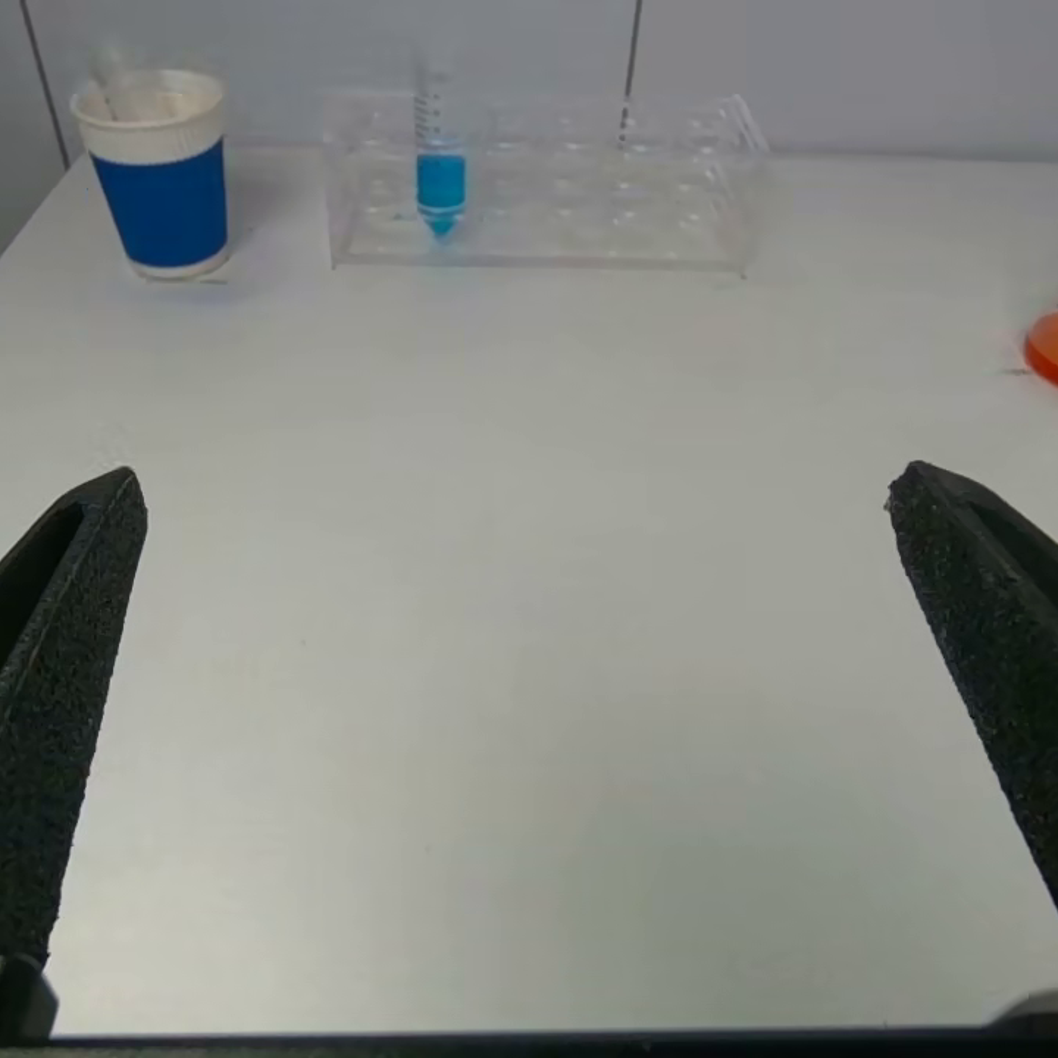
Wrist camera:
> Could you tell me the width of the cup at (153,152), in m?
0.063
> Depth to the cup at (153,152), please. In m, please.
0.476
